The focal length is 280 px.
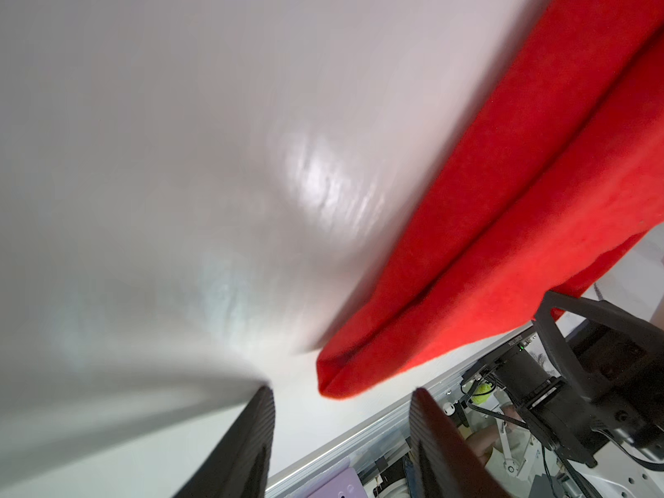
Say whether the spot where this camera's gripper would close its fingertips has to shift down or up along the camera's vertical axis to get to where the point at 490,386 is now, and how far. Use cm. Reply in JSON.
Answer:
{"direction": "down", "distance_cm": 16.4}

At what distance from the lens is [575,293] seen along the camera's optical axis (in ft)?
0.698

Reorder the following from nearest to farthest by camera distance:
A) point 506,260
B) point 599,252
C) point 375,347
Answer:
point 506,260, point 375,347, point 599,252

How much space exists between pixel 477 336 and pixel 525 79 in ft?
0.532

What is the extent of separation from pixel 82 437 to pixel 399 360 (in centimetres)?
9.4

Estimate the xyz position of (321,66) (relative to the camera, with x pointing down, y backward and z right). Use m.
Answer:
(-0.022, -0.036, -0.001)

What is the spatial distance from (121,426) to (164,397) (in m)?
0.014

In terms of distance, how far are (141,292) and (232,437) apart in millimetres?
45

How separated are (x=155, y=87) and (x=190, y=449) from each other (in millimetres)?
129

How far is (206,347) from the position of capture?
0.238 ft

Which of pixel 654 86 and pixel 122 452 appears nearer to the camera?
pixel 654 86

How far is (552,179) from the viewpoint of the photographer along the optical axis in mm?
63

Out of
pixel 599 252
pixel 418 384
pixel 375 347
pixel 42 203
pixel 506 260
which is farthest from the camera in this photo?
pixel 418 384

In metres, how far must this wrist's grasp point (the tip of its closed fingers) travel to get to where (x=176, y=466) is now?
0.079

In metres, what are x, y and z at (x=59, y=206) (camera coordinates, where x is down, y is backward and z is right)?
(-0.005, -0.034, -0.034)

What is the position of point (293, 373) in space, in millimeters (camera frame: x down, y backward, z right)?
(47, -112, -16)

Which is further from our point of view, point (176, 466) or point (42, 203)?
point (176, 466)

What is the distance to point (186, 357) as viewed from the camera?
0.072m

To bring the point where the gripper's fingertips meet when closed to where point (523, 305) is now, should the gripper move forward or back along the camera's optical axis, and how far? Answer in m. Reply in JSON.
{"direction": "forward", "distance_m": 0.090}

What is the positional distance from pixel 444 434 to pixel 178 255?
0.247 ft

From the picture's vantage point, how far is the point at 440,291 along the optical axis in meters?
0.089

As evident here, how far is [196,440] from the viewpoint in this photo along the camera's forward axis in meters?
0.110

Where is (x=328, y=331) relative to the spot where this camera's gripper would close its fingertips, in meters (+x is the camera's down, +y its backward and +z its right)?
(-0.021, -0.007, -0.001)

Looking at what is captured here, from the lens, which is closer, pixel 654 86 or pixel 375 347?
pixel 654 86

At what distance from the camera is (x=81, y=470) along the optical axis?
0.083m

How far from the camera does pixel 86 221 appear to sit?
37mm

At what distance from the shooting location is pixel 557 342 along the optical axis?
209 millimetres
